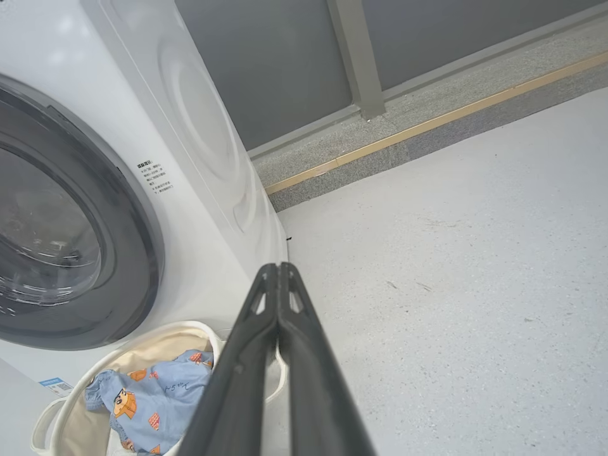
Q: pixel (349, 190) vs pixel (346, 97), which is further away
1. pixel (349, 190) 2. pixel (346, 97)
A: 2
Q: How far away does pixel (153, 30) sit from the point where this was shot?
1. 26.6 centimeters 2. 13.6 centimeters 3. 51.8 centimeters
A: 3
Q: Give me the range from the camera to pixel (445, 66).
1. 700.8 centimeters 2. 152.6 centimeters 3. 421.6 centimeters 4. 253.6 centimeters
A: 2
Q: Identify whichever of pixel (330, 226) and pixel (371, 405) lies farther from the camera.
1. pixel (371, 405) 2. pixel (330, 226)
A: 2
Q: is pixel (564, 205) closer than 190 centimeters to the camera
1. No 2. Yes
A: 2
